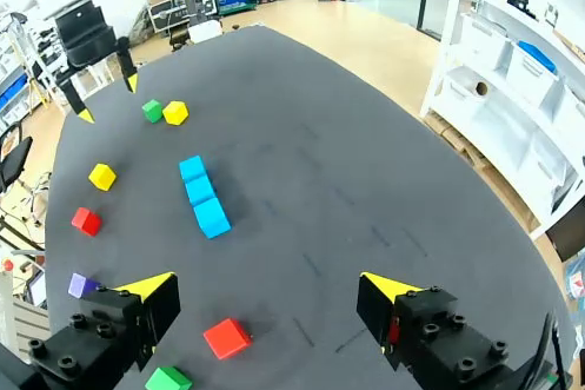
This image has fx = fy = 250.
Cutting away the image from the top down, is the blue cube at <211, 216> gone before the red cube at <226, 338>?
yes
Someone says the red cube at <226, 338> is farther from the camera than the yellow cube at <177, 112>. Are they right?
no
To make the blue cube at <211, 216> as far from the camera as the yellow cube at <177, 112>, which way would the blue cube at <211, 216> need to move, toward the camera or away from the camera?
away from the camera
